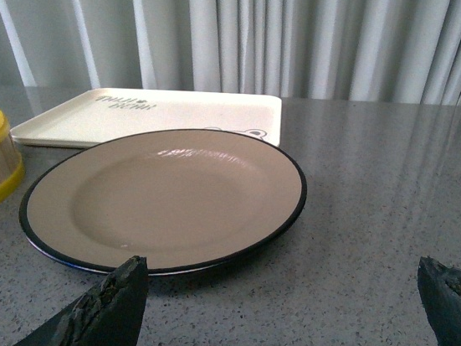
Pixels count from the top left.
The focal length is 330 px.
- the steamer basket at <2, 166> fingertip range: 0.35 metres
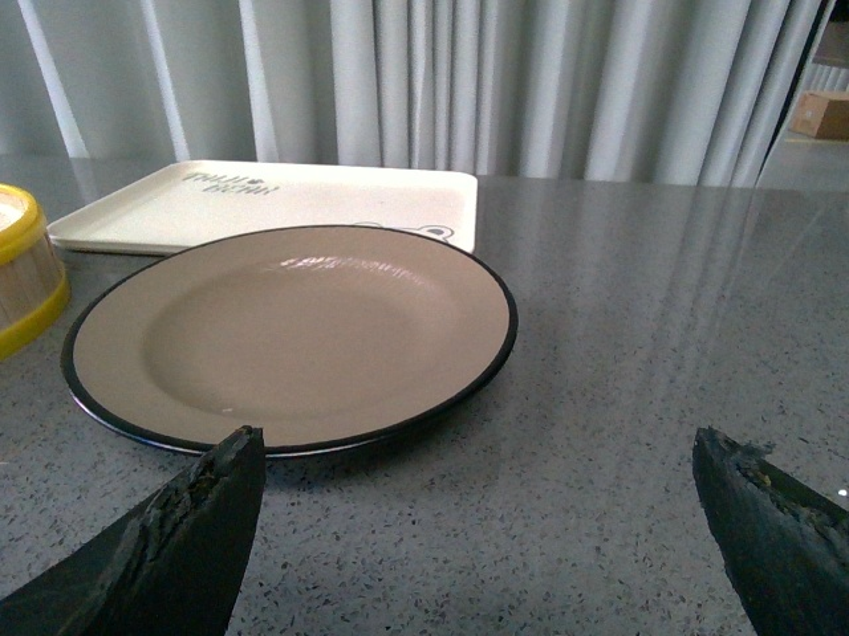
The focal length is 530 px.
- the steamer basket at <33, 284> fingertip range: 0.35 metres
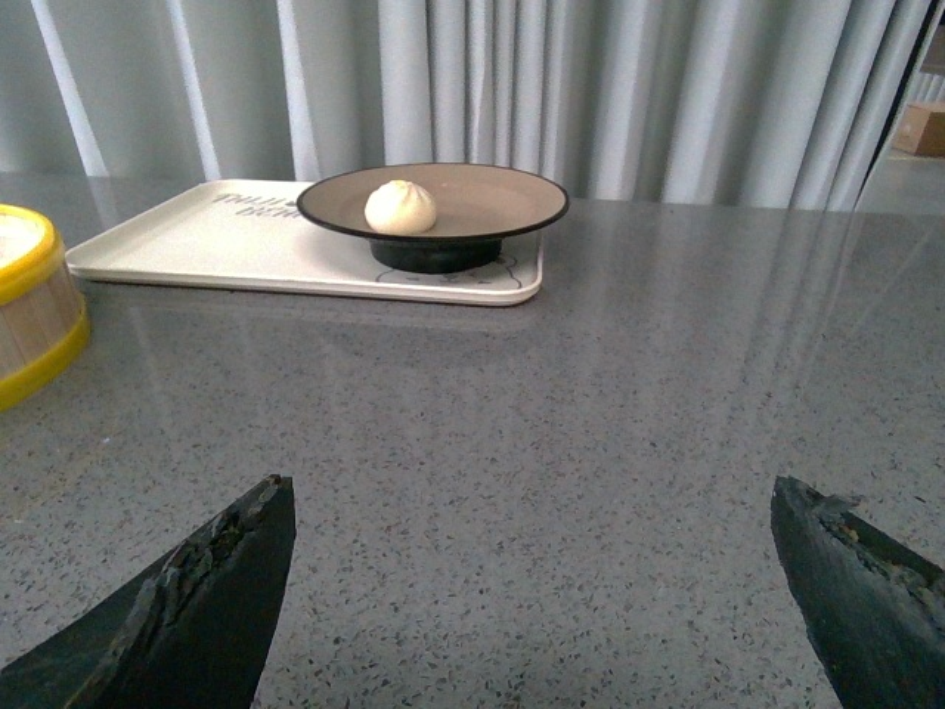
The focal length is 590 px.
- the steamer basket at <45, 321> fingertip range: 0.34 metres
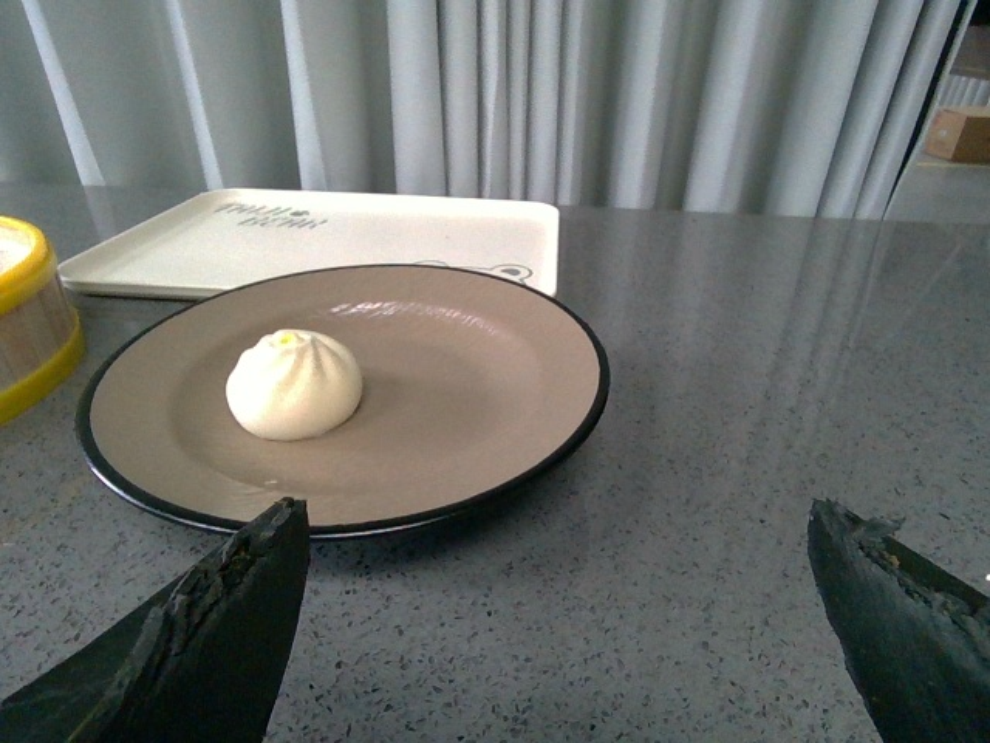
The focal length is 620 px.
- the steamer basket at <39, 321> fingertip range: 0.35 metres
